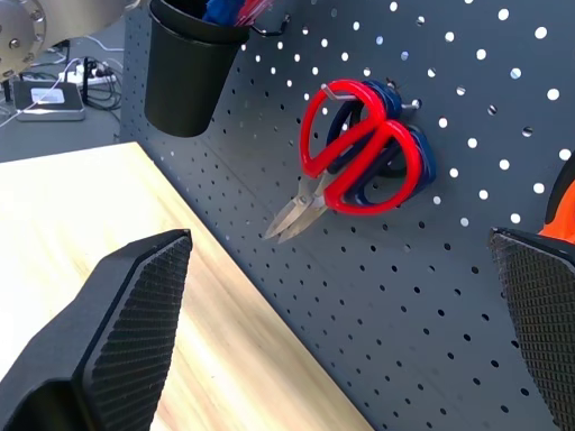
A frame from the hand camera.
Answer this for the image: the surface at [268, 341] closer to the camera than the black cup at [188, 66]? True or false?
False

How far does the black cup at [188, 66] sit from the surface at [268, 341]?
Around 27 cm

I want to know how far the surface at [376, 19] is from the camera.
Around 29 cm

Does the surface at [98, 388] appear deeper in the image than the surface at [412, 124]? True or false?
False

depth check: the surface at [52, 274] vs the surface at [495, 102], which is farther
The surface at [52, 274]

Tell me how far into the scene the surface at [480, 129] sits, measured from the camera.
Around 26 cm

